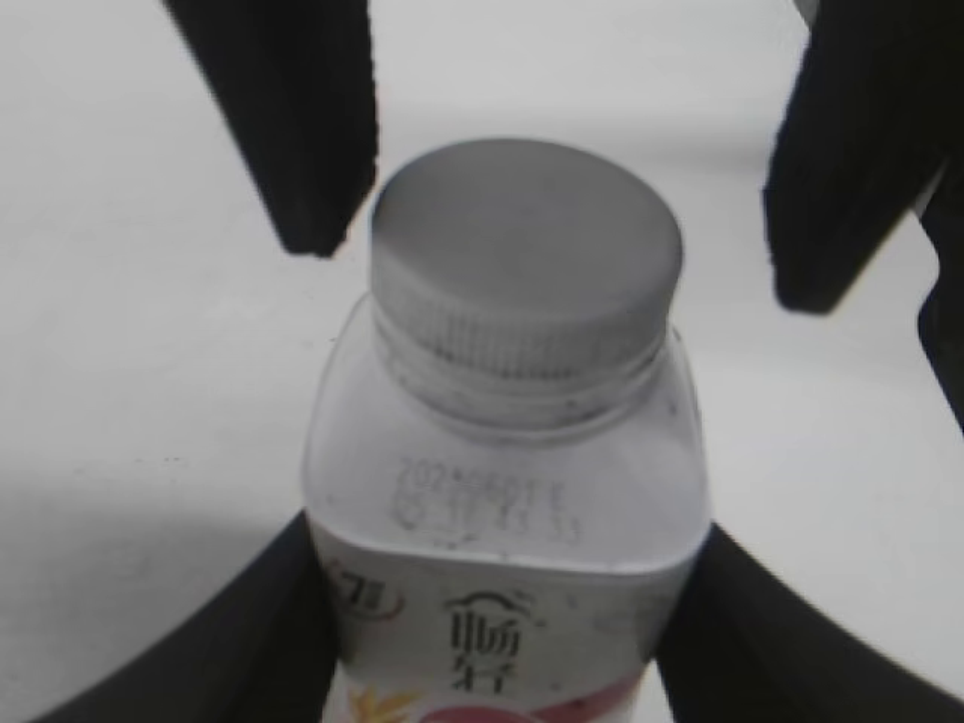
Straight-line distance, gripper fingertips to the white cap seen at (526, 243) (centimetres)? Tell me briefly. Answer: The distance separating the white cap seen at (526, 243) from the fingertips is 5.8 centimetres.
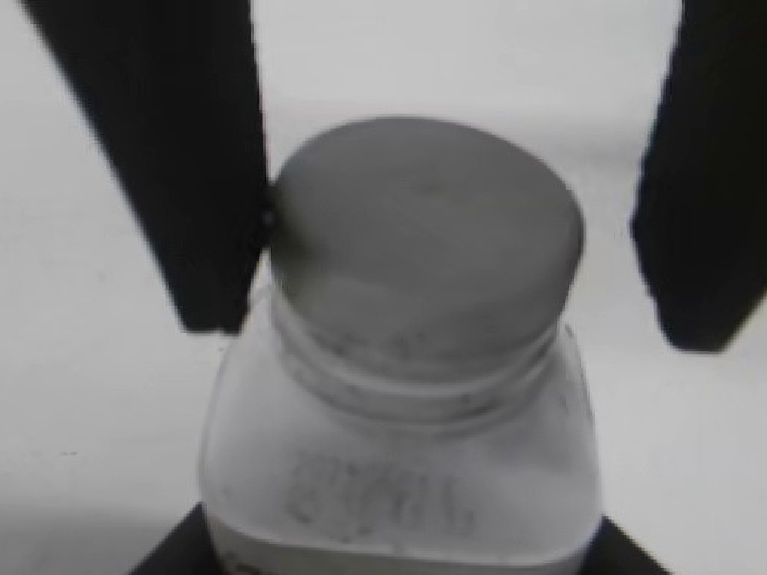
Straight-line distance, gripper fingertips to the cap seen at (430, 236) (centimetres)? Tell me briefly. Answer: The distance separating the cap seen at (430, 236) from the fingertips is 5.9 centimetres.
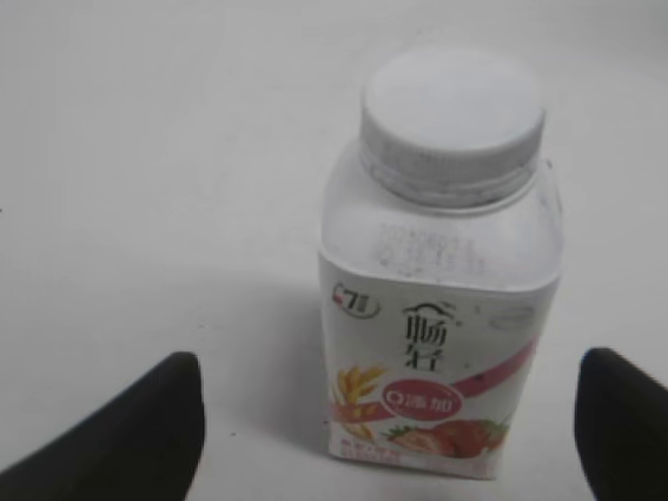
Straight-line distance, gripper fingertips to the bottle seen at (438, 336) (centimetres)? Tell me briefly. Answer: The distance separating the bottle seen at (438, 336) from the fingertips is 1.7 centimetres.
